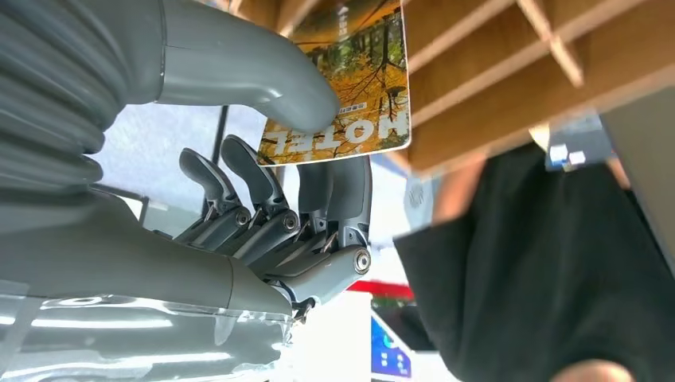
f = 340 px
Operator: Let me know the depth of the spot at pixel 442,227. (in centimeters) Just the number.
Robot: 66.2
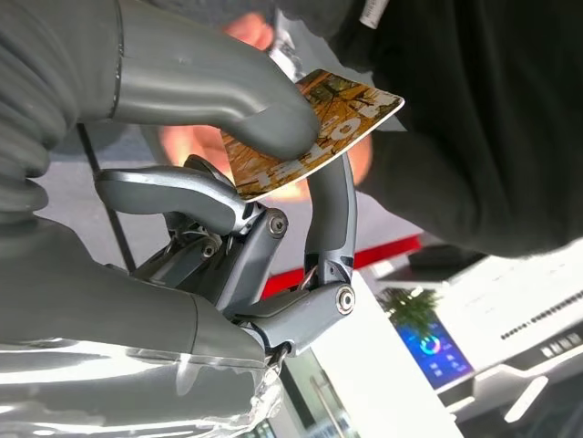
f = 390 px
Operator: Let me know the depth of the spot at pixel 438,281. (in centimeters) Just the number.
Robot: 81.2
